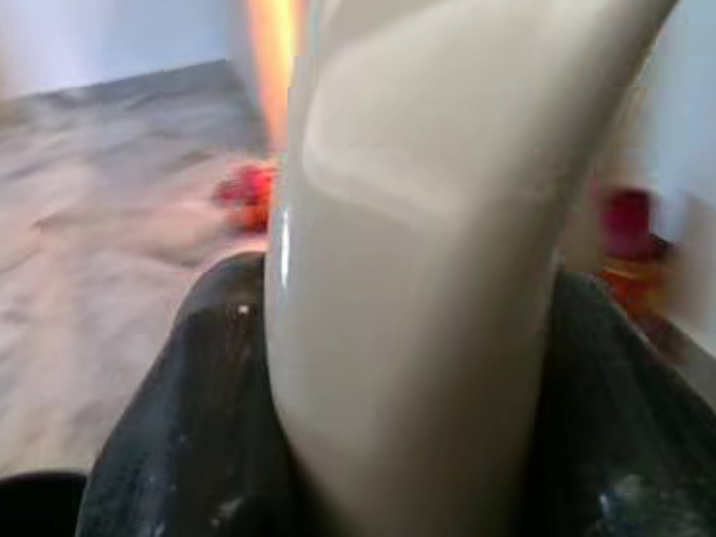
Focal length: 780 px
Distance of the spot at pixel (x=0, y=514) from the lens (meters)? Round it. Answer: about 0.81 m
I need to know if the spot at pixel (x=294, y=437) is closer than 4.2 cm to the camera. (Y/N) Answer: N
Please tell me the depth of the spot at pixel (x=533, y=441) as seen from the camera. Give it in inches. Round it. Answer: about 3 in
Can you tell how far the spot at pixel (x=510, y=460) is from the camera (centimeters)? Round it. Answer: about 6 cm
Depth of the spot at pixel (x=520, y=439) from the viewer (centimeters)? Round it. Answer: about 6 cm
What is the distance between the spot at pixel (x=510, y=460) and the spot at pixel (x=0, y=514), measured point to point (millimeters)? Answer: about 884 mm
